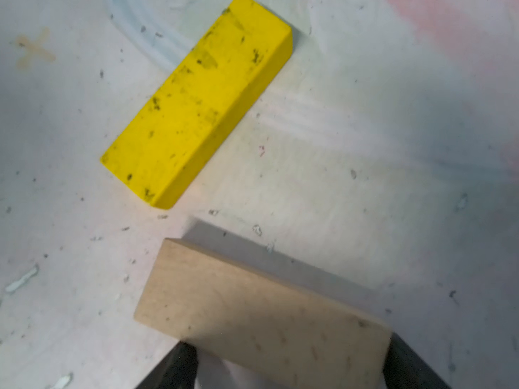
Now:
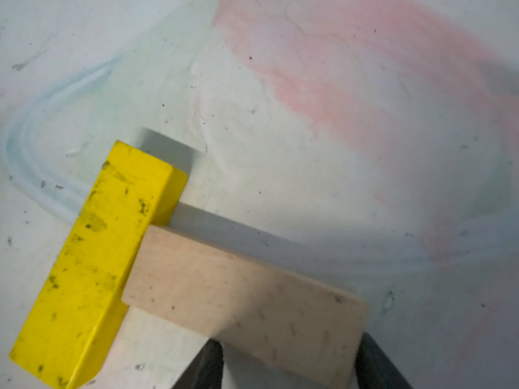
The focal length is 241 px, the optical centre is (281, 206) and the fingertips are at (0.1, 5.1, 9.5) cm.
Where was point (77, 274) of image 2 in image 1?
[181, 102]
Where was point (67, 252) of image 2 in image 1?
[174, 80]
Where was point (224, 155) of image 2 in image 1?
[326, 41]
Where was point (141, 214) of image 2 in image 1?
[253, 63]
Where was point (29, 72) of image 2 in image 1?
out of view
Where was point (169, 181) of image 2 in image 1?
[283, 42]
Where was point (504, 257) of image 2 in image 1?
out of view
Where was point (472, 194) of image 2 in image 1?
out of view
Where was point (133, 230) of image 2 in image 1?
[243, 75]
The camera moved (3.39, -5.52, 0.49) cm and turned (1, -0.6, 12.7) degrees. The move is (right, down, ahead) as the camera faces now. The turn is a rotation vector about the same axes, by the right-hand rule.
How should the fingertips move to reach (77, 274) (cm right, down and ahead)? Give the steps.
Match in image 1: (181, 102)
Lens distortion: small
Without the rotation = (181, 102) rotated by (-1, 0.6, -12.7) degrees = (165, 131)
Disparity in y = 131 - 274 = -143 px
Pixels from centre = 131 - 206 = -75 px
Depth = (focal length * move down - pixels from centre * move ahead) / disparity = (241 * (-5.52) - (-75) * 0.49) / (-143) = (-1330.32 - (-36.75)) / (-143) = -1293.57 / (-143) = 9.0 cm
Right of the camera ~ -7.7 cm
Down from the camera ~ 2.4 cm
Offset = (right, down, depth) - fingertips = (-7.7, 2.4, 9.0) - (0.1, 5.1, 9.5) = (-7.8, -2.7, -0.5) cm
Between the fingers? no
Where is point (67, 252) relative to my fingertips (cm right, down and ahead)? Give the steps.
Match in image 1: (174, 80)
Lens distortion: small, but non-square pixels can throw off triangulation
Depth by eye ~ 10.0 cm
Right of the camera = (x - centre x) * depth / focal length = (67 - 281) * 10.0 / 241 = -8.9 cm
Down from the camera = (y - centre y) * depth / focal length = (252 - 206) * 10.0 / 241 = 1.9 cm
Offset = (right, down, depth) - fingertips = (-8.9, 1.9, 10.0) - (0.1, 5.1, 9.5) = (-9.0, -3.2, 0.5) cm
Between the fingers? no
